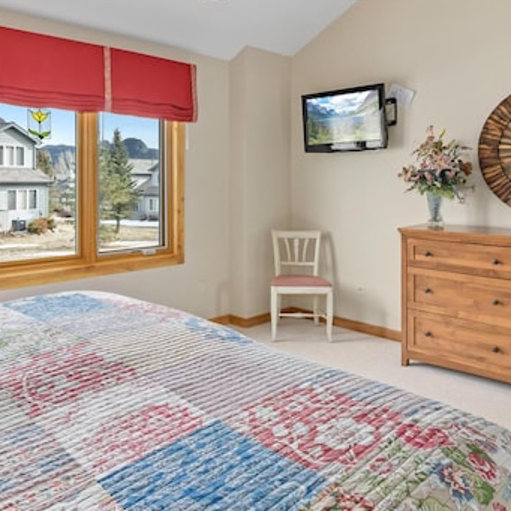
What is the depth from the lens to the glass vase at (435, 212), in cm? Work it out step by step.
Opposite edges: (434, 192), (435, 228)
Actual size across the line of sight ≈ 25.4 cm
Size in pixels = √((435 − 434)² + (228 − 192)²) = 36 px
Focal length ≈ 510 px
Depth = focal length × actual size ÷ size in pixels = 510 × 25.4 ÷ 36 = 359.8 cm
